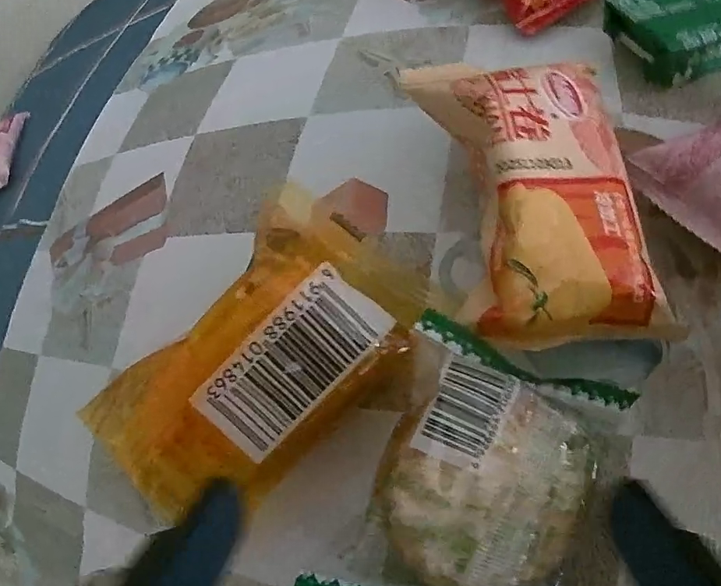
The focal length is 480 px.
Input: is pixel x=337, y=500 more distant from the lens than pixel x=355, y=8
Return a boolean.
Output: false
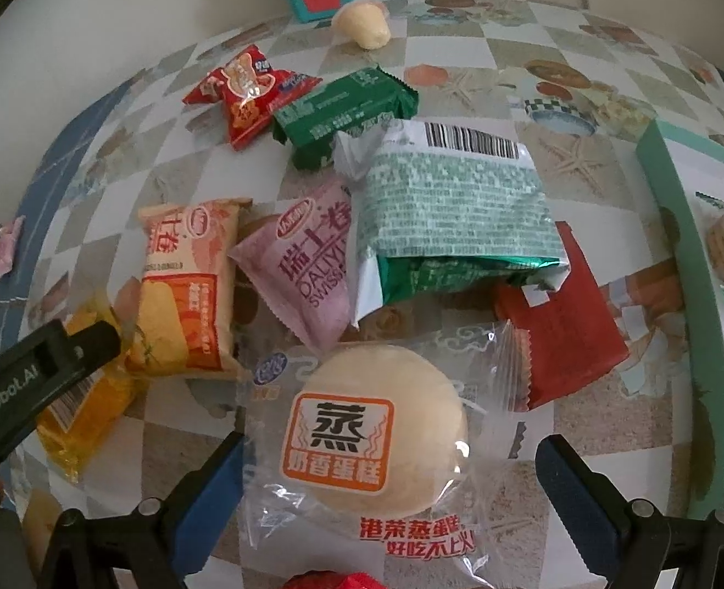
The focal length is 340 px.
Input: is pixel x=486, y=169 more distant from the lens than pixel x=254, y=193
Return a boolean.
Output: false
